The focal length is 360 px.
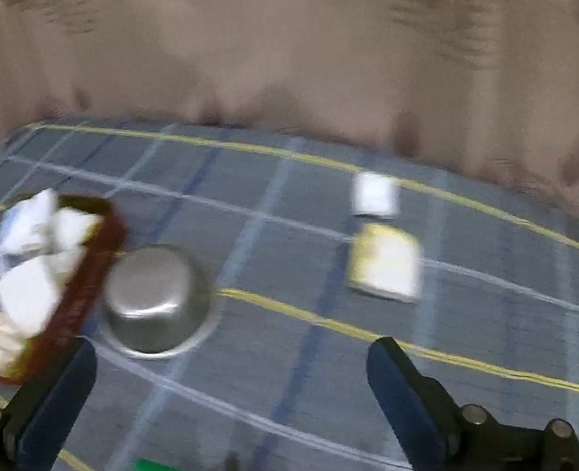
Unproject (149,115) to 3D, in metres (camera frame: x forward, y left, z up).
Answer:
(0.549, 0.234, 0.207)

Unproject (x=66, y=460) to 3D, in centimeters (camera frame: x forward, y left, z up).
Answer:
(21.5, 18.4, -19.7)

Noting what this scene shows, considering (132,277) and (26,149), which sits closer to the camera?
(132,277)

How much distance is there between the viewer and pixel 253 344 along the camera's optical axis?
0.311 meters

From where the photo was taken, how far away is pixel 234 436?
252mm

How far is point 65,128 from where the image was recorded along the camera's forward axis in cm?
57.0

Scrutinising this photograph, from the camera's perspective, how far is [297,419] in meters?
0.266

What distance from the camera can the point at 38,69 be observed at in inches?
20.24

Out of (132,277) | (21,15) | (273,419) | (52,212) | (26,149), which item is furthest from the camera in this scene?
(26,149)

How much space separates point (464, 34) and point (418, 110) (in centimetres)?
12.4

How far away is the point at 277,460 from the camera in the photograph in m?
0.241

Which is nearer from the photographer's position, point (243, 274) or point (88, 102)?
point (243, 274)

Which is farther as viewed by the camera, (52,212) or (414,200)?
(414,200)

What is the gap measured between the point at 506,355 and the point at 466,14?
1.180 feet

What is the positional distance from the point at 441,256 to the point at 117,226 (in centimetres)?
37.4

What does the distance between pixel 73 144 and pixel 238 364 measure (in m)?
0.494

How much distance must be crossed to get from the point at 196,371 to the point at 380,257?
0.206 m

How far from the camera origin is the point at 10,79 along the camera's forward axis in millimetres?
499

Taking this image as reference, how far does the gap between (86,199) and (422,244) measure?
39.8 cm

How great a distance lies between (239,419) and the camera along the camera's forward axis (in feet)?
0.862

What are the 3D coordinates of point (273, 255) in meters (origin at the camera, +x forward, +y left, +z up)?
(0.380, 0.017, -0.022)

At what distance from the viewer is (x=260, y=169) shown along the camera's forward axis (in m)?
0.469

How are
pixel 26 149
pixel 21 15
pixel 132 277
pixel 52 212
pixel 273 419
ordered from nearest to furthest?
pixel 273 419 → pixel 132 277 → pixel 52 212 → pixel 21 15 → pixel 26 149
